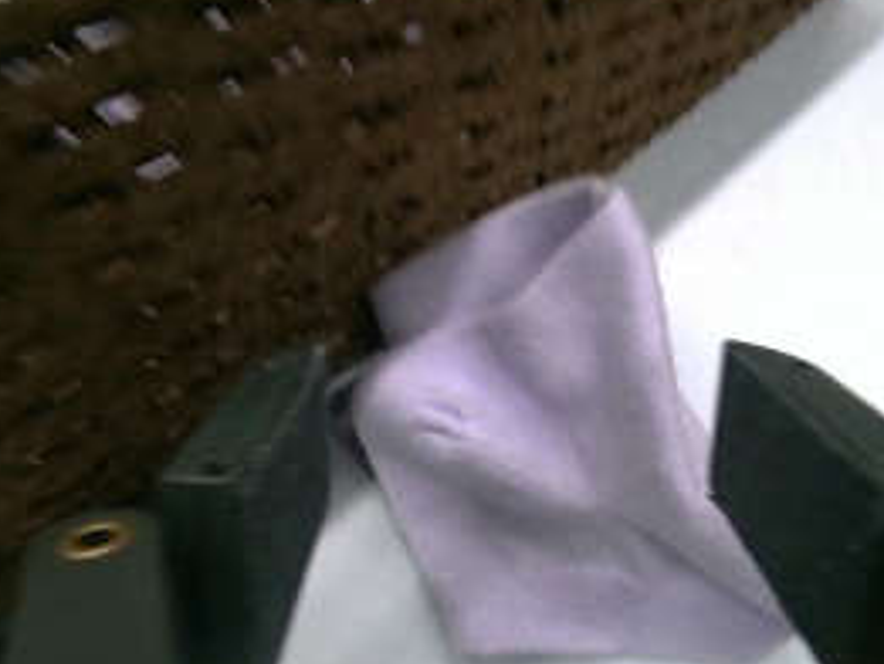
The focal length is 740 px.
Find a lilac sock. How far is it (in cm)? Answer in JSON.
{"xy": [519, 415], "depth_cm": 15.7}
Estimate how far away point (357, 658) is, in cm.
14.1
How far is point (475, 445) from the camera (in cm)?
15.1
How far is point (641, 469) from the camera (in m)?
0.147
